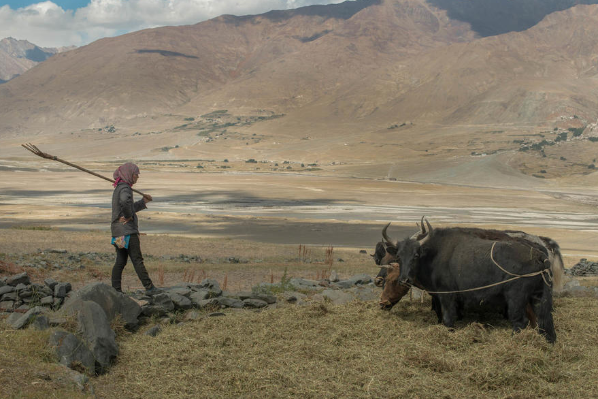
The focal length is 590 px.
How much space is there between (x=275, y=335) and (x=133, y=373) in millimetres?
1966

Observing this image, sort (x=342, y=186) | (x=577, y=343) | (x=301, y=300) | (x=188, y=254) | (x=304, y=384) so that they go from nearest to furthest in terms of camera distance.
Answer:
(x=304, y=384) < (x=577, y=343) < (x=301, y=300) < (x=188, y=254) < (x=342, y=186)

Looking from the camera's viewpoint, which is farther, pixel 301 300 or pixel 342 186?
pixel 342 186

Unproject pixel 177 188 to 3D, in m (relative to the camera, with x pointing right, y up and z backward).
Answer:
(-12.12, 1.11, -58.16)

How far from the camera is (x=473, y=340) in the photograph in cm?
743

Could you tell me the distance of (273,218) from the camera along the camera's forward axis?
37.1m

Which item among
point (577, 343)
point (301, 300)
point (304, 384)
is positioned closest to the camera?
point (304, 384)

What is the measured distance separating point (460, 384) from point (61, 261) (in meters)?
13.3

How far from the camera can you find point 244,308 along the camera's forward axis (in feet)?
30.9

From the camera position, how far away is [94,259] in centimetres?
1784

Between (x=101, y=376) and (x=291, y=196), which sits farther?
(x=291, y=196)

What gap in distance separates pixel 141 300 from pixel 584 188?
224 ft

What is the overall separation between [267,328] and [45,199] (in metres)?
43.1

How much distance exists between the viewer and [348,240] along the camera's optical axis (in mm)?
29803

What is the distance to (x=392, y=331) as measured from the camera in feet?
25.8

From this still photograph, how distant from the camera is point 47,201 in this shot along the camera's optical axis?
45.2 metres

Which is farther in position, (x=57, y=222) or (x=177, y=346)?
(x=57, y=222)

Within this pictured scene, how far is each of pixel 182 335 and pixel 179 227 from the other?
25942 mm

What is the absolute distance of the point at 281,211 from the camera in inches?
1647

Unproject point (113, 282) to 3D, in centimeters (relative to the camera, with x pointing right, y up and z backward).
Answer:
(-301, -136, -948)

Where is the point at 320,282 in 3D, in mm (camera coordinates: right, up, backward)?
(445, -1765, -12380)

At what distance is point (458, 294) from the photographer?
8.06 meters

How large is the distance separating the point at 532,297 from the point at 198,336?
4403 mm
